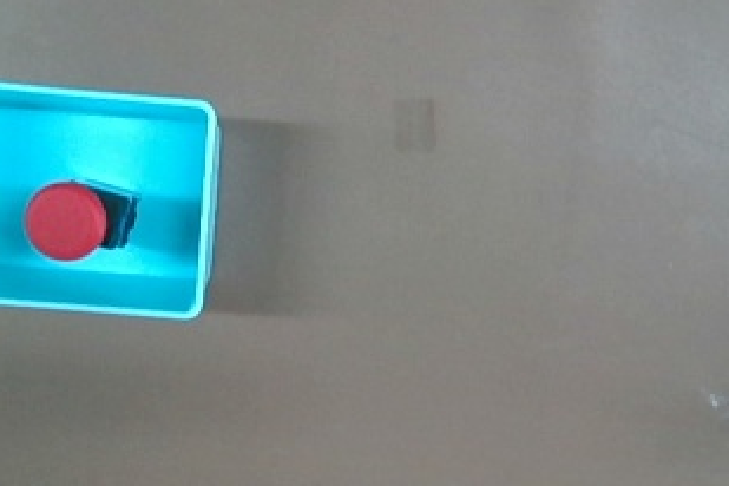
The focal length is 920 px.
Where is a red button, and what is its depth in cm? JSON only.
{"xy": [64, 211], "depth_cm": 43.8}
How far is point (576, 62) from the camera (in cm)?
52.7
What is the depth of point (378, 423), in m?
0.538
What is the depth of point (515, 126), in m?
0.528
